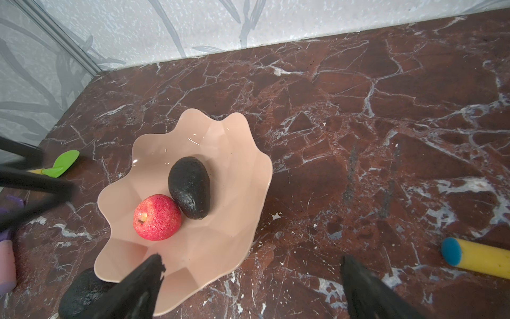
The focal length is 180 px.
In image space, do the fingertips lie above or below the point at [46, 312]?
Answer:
above
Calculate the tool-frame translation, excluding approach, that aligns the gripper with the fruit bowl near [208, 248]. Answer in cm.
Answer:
left by 5.1 cm, down by 11.6 cm
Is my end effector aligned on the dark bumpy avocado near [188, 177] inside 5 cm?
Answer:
nope
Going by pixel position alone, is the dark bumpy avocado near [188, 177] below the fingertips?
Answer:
nope
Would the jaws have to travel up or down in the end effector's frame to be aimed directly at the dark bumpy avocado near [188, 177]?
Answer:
down
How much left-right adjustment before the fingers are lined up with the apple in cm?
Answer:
left by 11.5 cm
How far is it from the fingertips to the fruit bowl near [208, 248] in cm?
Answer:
16.1 cm
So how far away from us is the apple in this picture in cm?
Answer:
22.9 cm
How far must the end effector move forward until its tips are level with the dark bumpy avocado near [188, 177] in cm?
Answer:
15.4 cm
